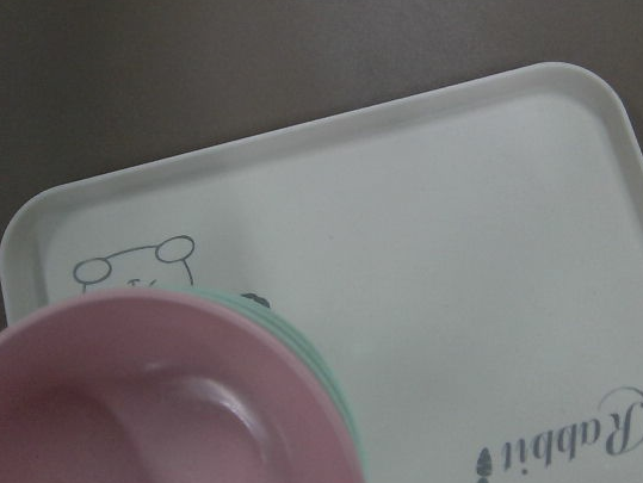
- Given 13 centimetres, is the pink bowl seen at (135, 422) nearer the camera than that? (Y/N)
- N
